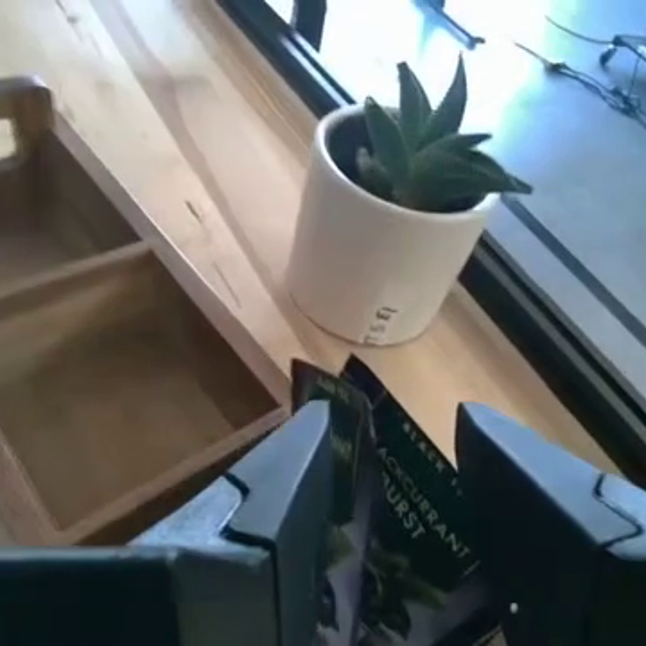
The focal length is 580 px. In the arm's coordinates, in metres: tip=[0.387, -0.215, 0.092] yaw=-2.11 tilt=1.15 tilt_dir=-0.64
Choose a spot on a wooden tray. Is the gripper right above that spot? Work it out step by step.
Wooden tray: at (51, 366)
Where the gripper would land: (368, 493)
Offset right in the image ≈ -0.096 m
Offset up in the image ≈ 0.066 m
Image right, in the arm's axes = (cos(yaw), sin(yaw)) = (cos(-2.11), sin(-2.11)) = (-0.513, -0.858)
Image up, in the arm's axes = (-sin(yaw), cos(yaw)) = (0.858, -0.513)
Move = offset right × image right + offset up × image up = -0.096 × (-0.513, -0.858) + 0.066 × (0.858, -0.513) = (0.106, 0.049) m
New position = tip + move = (0.387, -0.215) + (0.106, 0.049) = (0.493, -0.166) m
Distance to move = √(0.106² + 0.049²) = 0.117 m
Lined up (within 0.02 m)? 0.117 ≥ 0.02, so no
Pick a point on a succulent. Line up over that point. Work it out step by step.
Succulent: at (424, 158)
Where the gripper would land: (368, 493)
Offset right in the image ≈ 0.022 m
Offset up in the image ≈ 0.130 m
Image right, in the arm's axes = (cos(yaw), sin(yaw)) = (cos(-2.11), sin(-2.11)) = (-0.513, -0.858)
Image up, in the arm's axes = (-sin(yaw), cos(yaw)) = (0.858, -0.513)
Move = offset right × image right + offset up × image up = 0.022 × (-0.513, -0.858) + 0.130 × (0.858, -0.513) = (0.100, -0.086) m
New position = tip + move = (0.387, -0.215) + (0.100, -0.086) = (0.487, -0.301) m
Distance to move = √(0.100² + (-0.086)²) = 0.132 m
Lined up to begin with (within 0.02 m)? 0.132 ≥ 0.02, so no
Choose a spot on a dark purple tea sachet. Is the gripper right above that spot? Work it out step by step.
Dark purple tea sachet: at (392, 494)
Where the gripper would land: (368, 493)
Offset right in the image ≈ 0.006 m
Offset up in the image ≈ 0.001 m
Image right, in the arm's axes = (cos(yaw), sin(yaw)) = (cos(-2.11), sin(-2.11)) = (-0.513, -0.858)
Image up, in the arm's axes = (-sin(yaw), cos(yaw)) = (0.858, -0.513)
Move = offset right × image right + offset up × image up = 0.006 × (-0.513, -0.858) + 0.001 × (0.858, -0.513) = (-0.002, -0.006) m
New position = tip + move = (0.387, -0.215) + (-0.002, -0.006) = (0.385, -0.221) m
Distance to move = √((-0.002)² + (-0.006)²) = 0.006 m
Lined up (within 0.02 m)? 0.006 < 0.02, so yes
